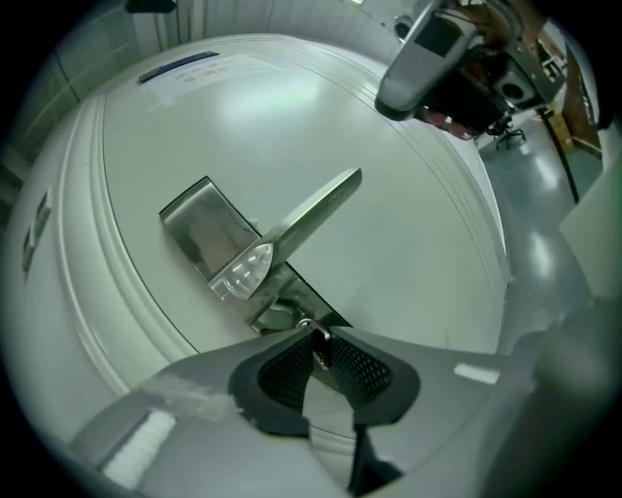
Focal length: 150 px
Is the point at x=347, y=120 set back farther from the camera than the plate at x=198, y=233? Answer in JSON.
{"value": true}

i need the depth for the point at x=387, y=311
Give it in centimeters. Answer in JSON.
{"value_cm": 16.1}

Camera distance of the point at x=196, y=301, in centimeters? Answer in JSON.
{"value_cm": 10.8}

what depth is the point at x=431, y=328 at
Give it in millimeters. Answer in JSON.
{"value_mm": 177}

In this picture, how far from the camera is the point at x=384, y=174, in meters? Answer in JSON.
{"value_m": 0.207}

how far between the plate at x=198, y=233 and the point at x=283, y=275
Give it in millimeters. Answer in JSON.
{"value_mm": 89}

